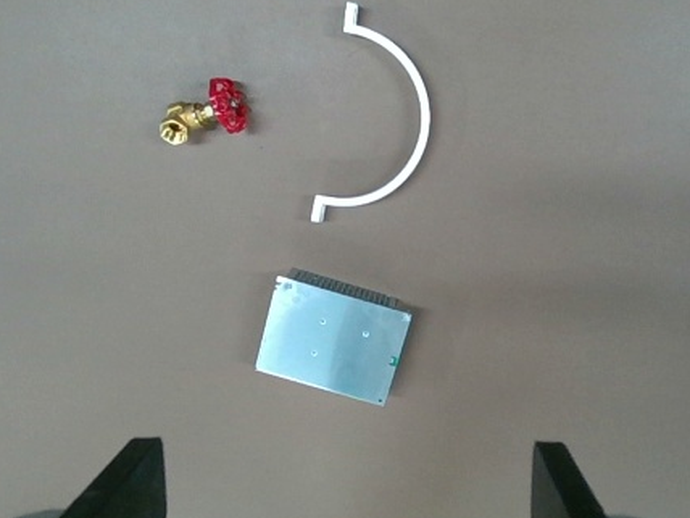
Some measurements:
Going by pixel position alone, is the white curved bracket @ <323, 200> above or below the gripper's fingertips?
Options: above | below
above
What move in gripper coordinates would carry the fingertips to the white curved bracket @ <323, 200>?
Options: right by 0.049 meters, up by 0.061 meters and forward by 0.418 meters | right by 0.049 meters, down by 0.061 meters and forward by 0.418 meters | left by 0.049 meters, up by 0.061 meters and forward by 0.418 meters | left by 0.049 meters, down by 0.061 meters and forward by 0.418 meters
left by 0.049 meters, up by 0.061 meters and forward by 0.418 meters
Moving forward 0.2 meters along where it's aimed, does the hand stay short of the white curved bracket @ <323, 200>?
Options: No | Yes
Yes
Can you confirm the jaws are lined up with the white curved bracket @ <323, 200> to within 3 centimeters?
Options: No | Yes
No
